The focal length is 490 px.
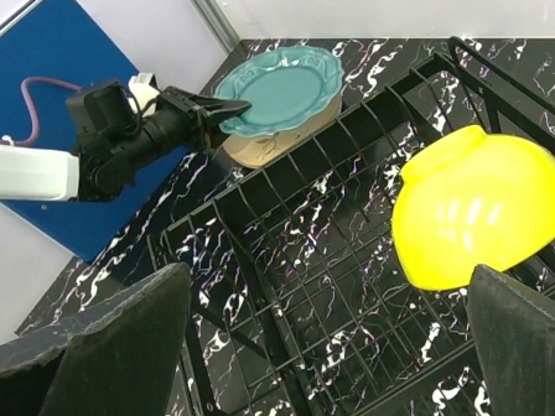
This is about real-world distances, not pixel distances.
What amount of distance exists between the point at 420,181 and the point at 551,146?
0.094m

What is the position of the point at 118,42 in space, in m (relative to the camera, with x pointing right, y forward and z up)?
(-0.275, 0.878, 0.288)

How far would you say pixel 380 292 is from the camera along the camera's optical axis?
549mm

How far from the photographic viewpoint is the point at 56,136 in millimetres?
725

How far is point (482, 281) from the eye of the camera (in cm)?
12.9

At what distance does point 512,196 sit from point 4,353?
218mm

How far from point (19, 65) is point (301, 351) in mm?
518

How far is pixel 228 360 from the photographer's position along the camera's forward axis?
1.949 feet

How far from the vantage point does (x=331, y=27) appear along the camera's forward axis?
876 mm

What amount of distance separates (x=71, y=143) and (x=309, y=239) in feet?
1.250

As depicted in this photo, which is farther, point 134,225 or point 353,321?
point 134,225

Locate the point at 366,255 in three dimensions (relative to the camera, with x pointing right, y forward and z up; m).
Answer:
(0.109, 0.588, -0.059)

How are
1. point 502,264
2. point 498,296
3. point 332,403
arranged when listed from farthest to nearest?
1. point 332,403
2. point 502,264
3. point 498,296

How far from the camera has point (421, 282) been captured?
0.262m

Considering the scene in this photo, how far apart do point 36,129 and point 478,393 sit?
0.646 metres

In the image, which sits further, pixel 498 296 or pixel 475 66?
pixel 475 66

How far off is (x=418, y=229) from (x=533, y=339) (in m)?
0.163

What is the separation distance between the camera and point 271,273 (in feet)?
2.104

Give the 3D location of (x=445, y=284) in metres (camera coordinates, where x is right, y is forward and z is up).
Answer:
(0.088, 0.246, -0.040)

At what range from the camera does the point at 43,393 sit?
0.079m

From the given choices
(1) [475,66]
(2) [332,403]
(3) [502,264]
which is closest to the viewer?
(3) [502,264]

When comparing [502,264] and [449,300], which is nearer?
[502,264]

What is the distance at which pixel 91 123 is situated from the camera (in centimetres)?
60.9
